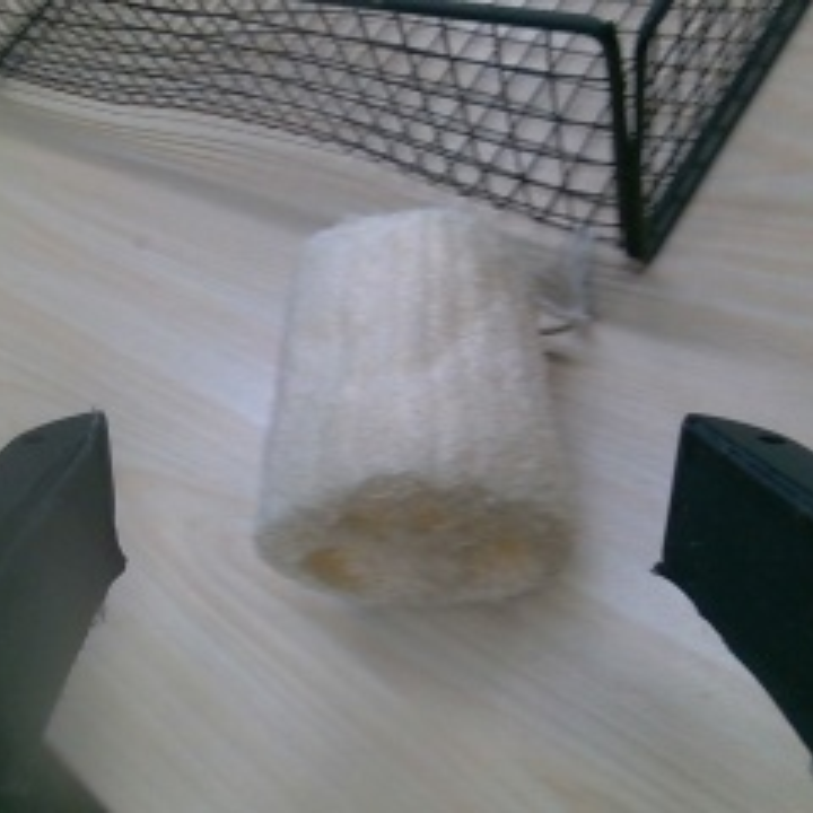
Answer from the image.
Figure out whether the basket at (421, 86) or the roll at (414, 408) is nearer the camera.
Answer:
roll
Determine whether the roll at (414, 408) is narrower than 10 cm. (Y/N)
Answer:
Y
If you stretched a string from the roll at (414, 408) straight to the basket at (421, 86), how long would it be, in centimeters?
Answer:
17.4
